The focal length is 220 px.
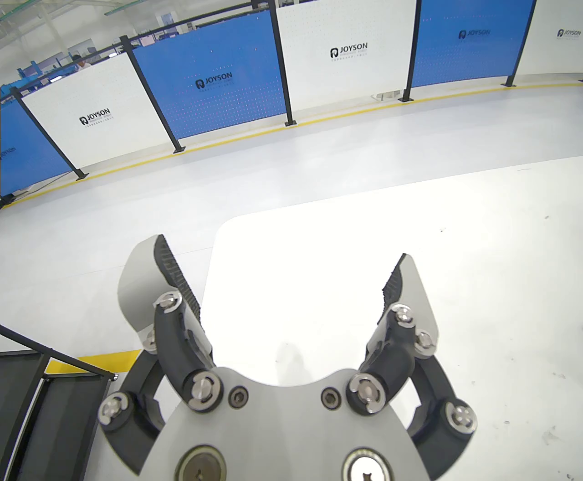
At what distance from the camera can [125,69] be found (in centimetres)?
182.1

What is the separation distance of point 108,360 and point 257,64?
8.457 feet

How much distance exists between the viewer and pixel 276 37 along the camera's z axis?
74.71 inches

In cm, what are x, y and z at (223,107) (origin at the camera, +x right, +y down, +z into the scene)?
(-61.9, -144.3, 221.2)

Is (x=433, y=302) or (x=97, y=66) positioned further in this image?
(x=97, y=66)

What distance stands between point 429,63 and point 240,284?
3338mm

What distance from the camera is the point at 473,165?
1.551m

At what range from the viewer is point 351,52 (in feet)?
6.998

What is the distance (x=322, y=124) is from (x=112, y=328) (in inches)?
102.74

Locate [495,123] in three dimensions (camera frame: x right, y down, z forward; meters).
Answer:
(2.006, -1.166, 1.890)

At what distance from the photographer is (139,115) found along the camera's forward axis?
2.086 metres

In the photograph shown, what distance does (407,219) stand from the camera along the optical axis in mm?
364

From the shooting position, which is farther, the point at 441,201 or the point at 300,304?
the point at 441,201

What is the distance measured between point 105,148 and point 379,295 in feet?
9.851

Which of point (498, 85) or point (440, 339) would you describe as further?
point (498, 85)

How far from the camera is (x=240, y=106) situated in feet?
7.330

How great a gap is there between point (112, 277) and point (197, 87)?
1.901 m

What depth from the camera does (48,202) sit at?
2198 millimetres

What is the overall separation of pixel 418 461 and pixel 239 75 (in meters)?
2.674

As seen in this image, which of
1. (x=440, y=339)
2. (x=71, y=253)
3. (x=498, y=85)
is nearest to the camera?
(x=440, y=339)

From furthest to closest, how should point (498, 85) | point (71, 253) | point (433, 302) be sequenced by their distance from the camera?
1. point (498, 85)
2. point (71, 253)
3. point (433, 302)

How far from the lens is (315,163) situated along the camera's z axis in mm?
1882

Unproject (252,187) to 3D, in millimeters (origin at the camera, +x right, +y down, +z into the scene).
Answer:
(-249, -474, 1754)
